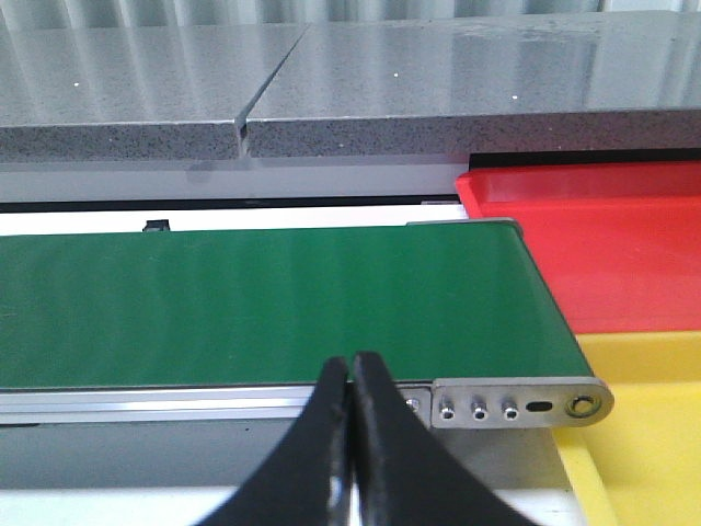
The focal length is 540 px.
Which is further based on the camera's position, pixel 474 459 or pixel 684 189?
pixel 684 189

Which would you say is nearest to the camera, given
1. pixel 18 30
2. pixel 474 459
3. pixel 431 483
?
pixel 431 483

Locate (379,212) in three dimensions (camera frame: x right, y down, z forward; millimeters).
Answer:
(33, -39, 548)

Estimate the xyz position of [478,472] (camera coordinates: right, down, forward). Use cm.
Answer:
(6.7, 11.3, 27.7)

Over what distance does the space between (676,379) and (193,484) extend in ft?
0.943

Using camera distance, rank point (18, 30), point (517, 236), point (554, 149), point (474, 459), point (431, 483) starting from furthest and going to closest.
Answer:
point (18, 30) → point (554, 149) → point (517, 236) → point (474, 459) → point (431, 483)

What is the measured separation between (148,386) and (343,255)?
14.1 centimetres

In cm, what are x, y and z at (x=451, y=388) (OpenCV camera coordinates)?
(4.7, 6.2, 24.5)

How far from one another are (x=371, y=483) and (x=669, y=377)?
32.4 centimetres

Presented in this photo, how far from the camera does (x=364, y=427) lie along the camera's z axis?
8.6cm

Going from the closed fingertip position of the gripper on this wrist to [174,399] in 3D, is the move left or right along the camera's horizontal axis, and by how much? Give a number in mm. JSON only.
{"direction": "left", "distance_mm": 83}

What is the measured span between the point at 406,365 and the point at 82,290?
7.80 inches

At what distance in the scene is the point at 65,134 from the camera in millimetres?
523

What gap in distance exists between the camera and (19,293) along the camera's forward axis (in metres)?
0.323

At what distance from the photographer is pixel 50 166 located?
21.74 inches

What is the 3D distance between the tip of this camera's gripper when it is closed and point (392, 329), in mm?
166

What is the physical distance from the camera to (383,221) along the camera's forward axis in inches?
20.83

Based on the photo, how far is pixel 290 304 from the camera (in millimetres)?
303

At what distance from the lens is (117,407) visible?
0.837 ft

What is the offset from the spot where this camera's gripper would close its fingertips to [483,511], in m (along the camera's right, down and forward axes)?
(0.012, -0.002, -0.055)

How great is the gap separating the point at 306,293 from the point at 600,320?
0.724 ft

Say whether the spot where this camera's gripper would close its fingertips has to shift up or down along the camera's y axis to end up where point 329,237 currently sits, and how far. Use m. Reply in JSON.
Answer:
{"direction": "up", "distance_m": 0.041}

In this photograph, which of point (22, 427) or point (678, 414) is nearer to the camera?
point (22, 427)

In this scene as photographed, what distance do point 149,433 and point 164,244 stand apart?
0.138 m

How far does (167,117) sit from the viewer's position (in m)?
0.526

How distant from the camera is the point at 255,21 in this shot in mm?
1090

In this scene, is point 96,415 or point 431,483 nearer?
point 431,483
